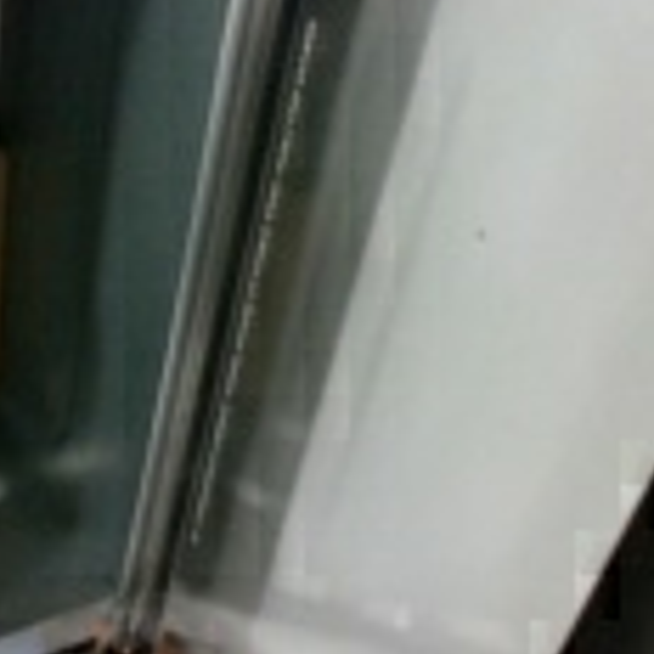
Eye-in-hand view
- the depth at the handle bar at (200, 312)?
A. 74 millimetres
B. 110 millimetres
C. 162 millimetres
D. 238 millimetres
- D. 238 millimetres
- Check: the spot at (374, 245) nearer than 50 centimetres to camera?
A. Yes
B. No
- A. Yes
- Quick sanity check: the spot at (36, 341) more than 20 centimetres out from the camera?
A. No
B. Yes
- B. Yes
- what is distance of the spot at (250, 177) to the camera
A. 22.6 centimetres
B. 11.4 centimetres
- A. 22.6 centimetres
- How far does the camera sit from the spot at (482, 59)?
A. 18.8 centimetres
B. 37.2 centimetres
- A. 18.8 centimetres
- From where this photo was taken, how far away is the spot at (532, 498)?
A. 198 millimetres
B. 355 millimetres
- A. 198 millimetres
